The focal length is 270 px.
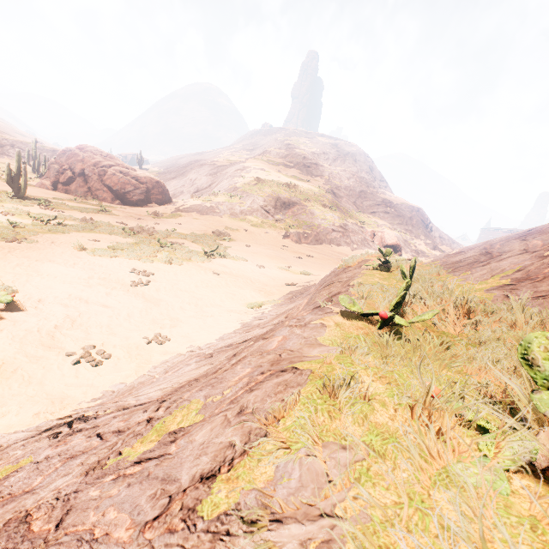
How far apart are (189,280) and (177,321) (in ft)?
11.7

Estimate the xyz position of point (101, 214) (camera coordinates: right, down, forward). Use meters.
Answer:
(-12.17, -4.26, 19.33)

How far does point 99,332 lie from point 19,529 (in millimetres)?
5257

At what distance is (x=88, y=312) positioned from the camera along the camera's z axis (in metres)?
6.34

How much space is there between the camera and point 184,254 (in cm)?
1341

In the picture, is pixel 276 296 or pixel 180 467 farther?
pixel 276 296

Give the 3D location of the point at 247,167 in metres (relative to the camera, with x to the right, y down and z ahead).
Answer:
(-4.40, -17.39, 44.69)

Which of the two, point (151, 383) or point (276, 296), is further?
point (276, 296)

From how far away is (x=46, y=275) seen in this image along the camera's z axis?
7.74m

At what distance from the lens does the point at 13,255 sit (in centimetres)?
866

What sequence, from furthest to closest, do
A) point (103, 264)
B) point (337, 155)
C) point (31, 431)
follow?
1. point (337, 155)
2. point (103, 264)
3. point (31, 431)

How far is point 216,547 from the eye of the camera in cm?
70

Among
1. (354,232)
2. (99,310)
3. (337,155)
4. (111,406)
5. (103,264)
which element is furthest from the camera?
(337,155)

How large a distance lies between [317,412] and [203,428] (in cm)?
60

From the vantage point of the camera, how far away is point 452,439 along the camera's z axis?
806mm

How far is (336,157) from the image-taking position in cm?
6431

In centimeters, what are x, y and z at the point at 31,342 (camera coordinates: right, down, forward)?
(-435, 122, 491)

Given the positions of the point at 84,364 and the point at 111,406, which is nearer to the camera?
the point at 111,406

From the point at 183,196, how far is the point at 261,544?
171ft

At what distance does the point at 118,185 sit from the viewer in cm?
2619

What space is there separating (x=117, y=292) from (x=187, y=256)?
565 cm

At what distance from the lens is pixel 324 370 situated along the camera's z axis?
133cm

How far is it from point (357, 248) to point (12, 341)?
30688 millimetres
